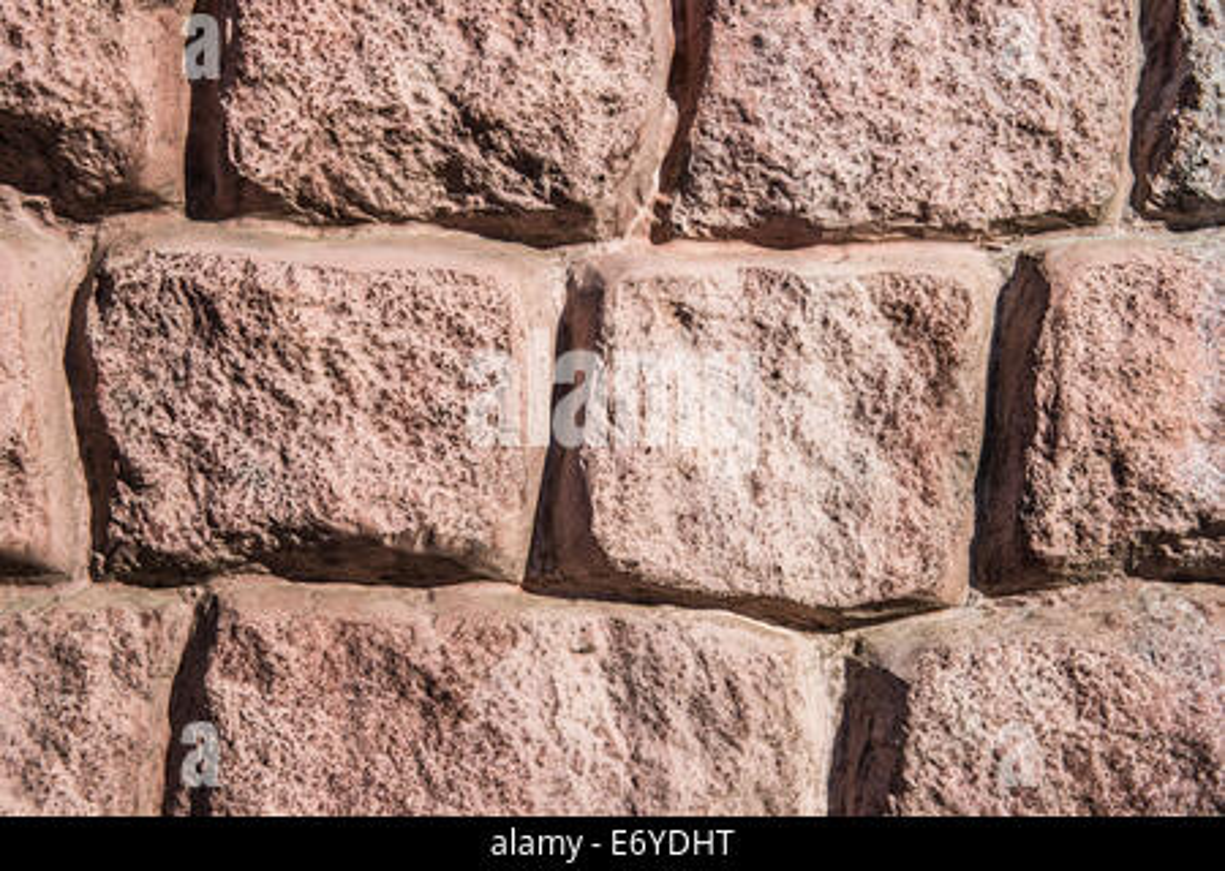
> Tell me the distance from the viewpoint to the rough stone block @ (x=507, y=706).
The depth is 1.78 m.
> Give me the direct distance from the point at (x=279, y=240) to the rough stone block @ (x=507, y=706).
It comes to 0.42 m.
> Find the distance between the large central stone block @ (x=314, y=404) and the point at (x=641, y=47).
Somewhere around 0.40 m.
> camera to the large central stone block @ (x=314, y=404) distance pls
That's 1.77 m.
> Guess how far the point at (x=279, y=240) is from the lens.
About 1.82 m from the camera.
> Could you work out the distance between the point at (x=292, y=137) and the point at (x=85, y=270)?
roughly 0.21 m
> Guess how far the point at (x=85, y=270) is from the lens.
The depth is 1.82 m.
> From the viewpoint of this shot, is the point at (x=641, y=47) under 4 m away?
Yes.
